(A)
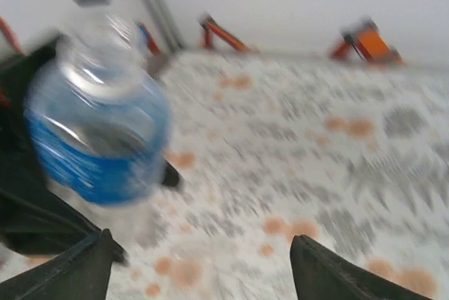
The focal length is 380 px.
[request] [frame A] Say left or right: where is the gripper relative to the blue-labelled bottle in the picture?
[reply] right
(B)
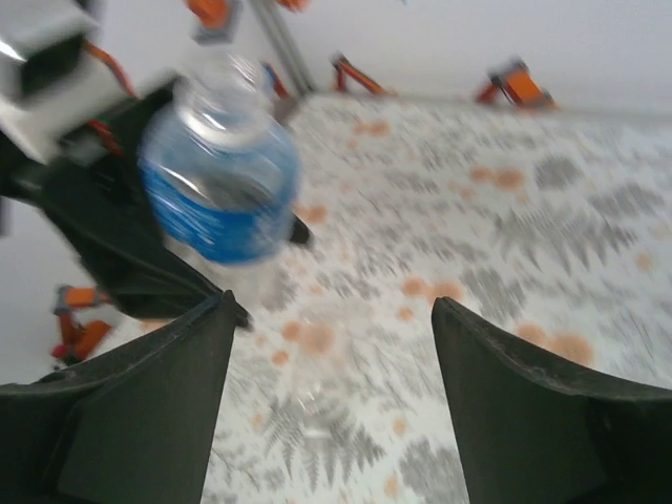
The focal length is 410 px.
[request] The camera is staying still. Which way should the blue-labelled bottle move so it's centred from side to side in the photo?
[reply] right
